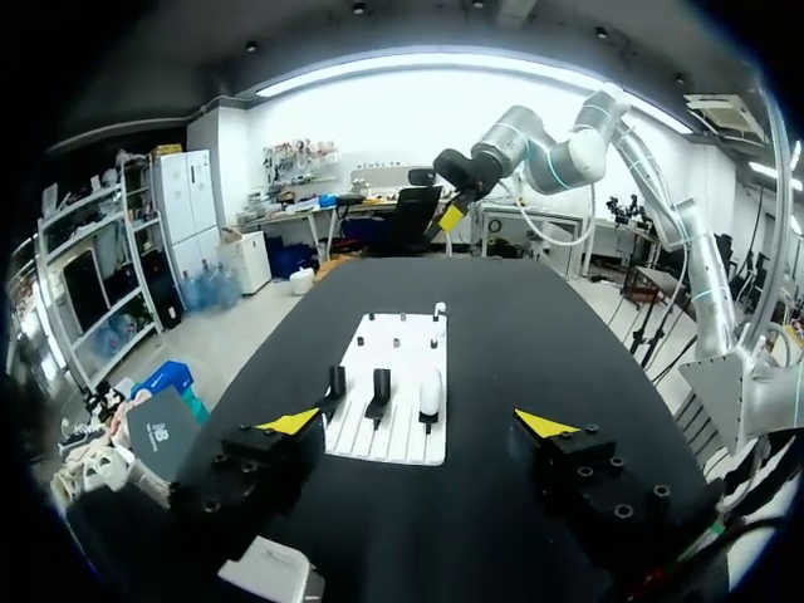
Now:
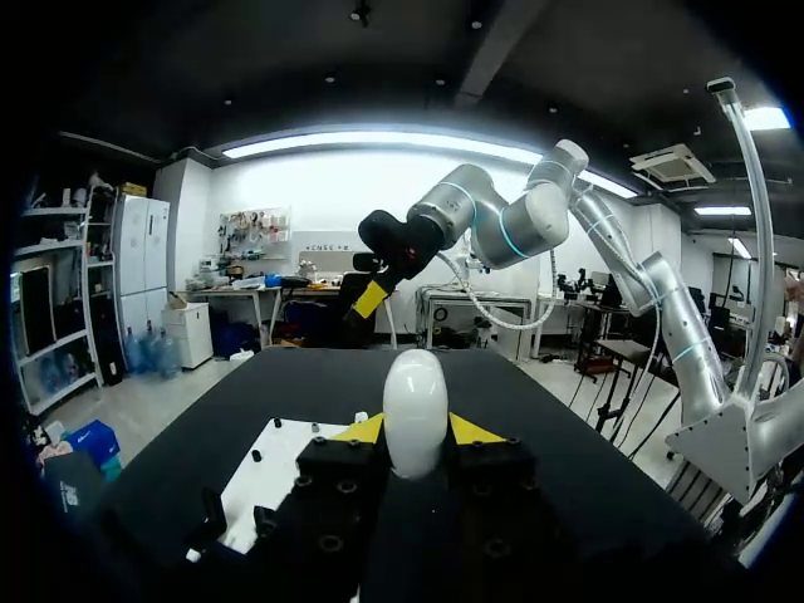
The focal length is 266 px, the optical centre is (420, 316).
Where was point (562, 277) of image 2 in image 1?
[614, 200]
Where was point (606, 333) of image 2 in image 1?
[653, 263]
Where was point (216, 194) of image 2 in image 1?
[256, 130]
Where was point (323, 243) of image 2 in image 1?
[374, 160]
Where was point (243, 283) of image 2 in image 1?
[296, 207]
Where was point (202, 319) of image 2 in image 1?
[259, 246]
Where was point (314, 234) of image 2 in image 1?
[364, 153]
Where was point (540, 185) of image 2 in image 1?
[583, 130]
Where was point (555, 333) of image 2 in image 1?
[605, 255]
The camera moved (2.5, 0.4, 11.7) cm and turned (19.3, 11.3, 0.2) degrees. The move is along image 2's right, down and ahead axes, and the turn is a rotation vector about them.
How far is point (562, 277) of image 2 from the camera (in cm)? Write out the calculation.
Same point in image 1: (614, 200)
Lens distortion: too large to triangulate
Estimated depth ~ 280.9 cm
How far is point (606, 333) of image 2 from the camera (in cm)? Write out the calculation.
Same point in image 1: (653, 263)
Lens distortion: too large to triangulate
Estimated depth ~ 288.9 cm
